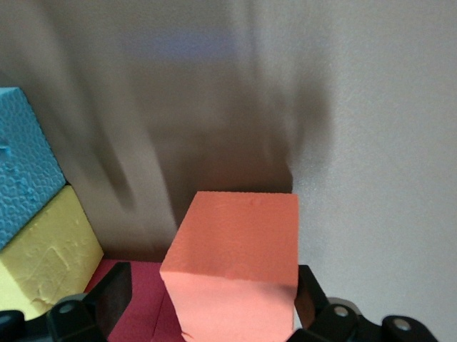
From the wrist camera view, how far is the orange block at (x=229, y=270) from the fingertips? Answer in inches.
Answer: Straight-line range from the fingertips to the orange block at (x=229, y=270): 2.0in.
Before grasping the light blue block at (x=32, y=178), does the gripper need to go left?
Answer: yep
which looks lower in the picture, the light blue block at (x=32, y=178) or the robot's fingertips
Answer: The robot's fingertips are lower in the picture.
